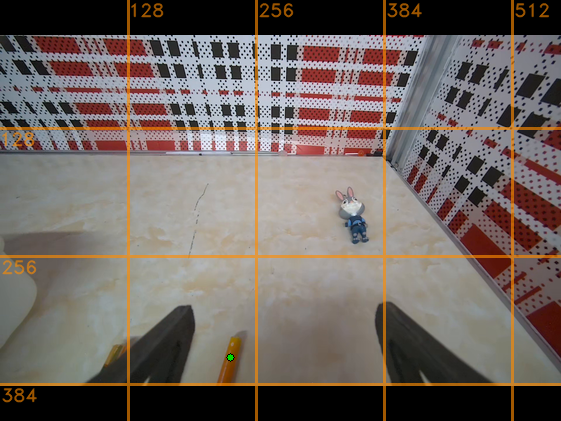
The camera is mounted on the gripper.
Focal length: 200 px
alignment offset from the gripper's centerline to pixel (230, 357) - 4 cm to the left; 8 cm down
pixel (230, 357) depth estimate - 16 cm
